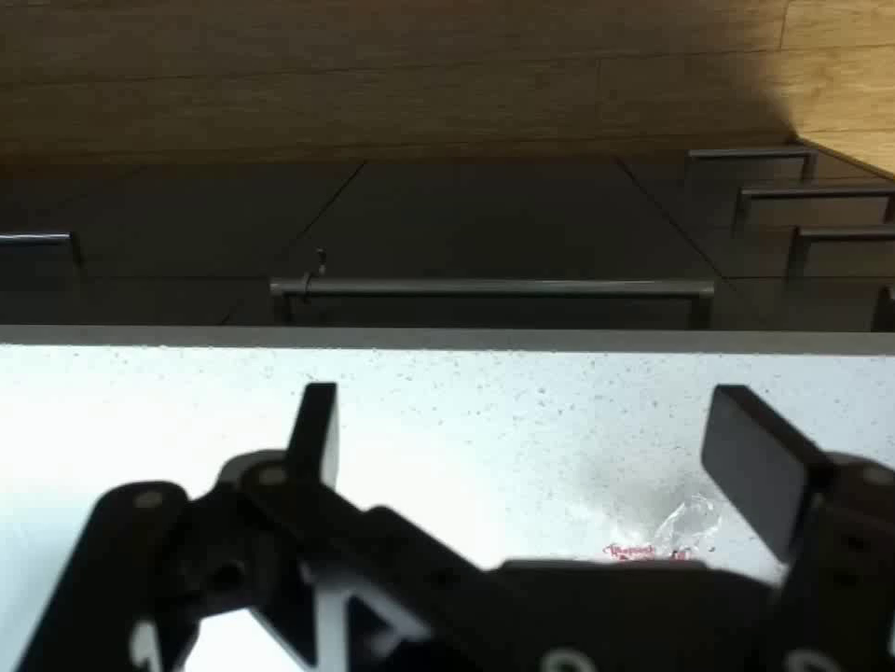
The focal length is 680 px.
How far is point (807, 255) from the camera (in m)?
0.623
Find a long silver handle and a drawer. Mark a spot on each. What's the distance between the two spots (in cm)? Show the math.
Long silver handle: pixel (375, 287), depth ≈ 53.8 cm
Drawer: pixel (197, 220), depth ≈ 85.6 cm
Difference across the image ≈ 25.4 cm
Depth difference = 85.6 - 53.8 = 31.8 cm
Total distance = sqrt(difference across the image^2 + depth difference^2) = sqrt(25.4^2 + 31.8^2) = 40.7 cm
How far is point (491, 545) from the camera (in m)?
0.536
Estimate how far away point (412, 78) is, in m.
1.229
